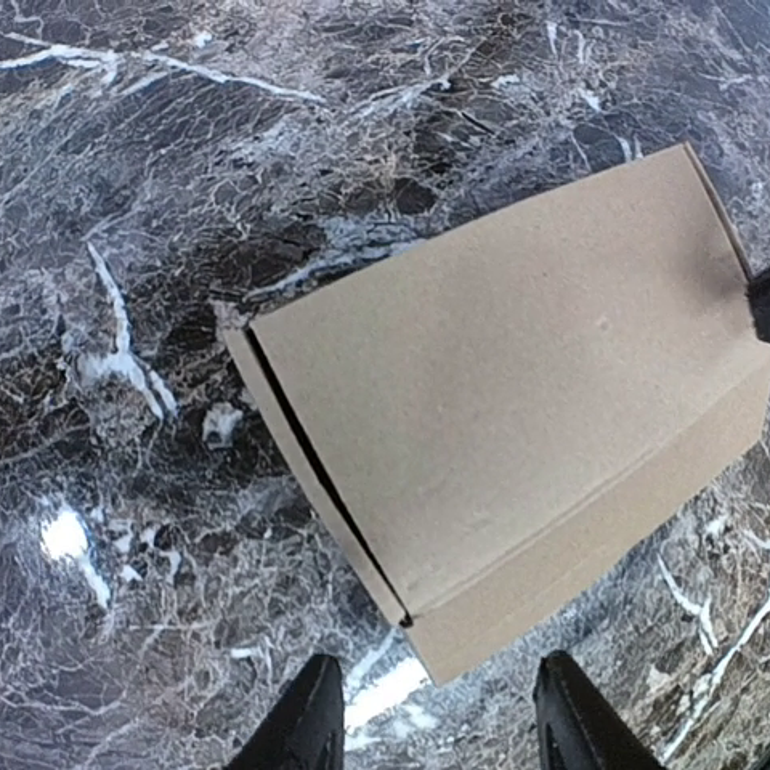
### is the box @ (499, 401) on the gripper's right side
Yes.

### Along the gripper's pointing direction, how far is the fingertip plane from the box? Use a full sentence.
Counting only the direction the gripper points, the box is ahead of the jaw tips by 75 mm.

